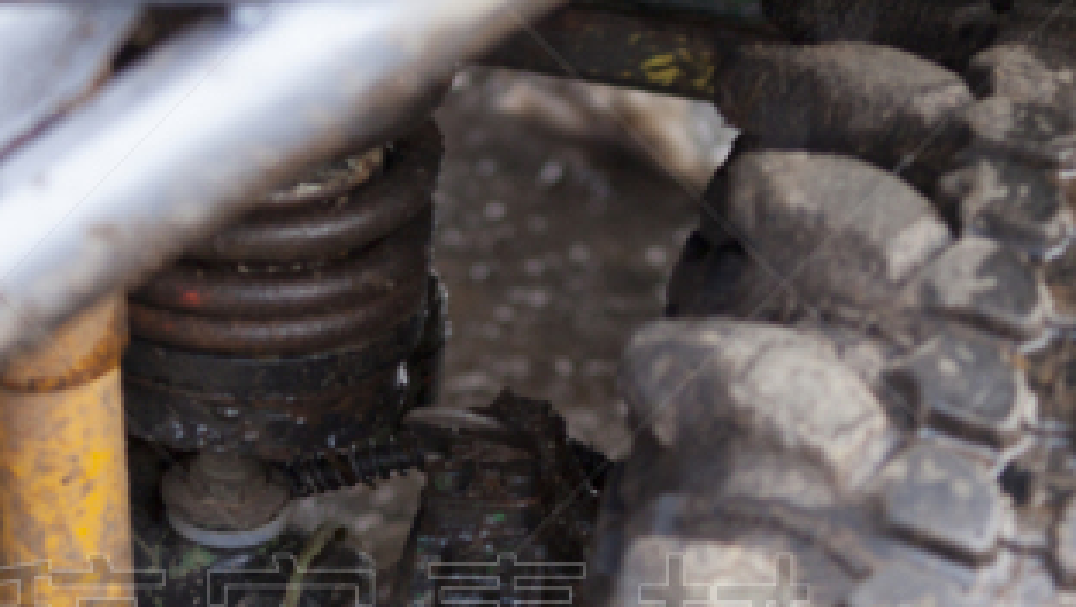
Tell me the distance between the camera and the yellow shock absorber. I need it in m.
The distance from the camera to the yellow shock absorber is 1.28 m.
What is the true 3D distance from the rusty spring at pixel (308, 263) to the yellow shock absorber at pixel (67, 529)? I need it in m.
The 3D distance between the rusty spring at pixel (308, 263) and the yellow shock absorber at pixel (67, 529) comes to 0.15 m.
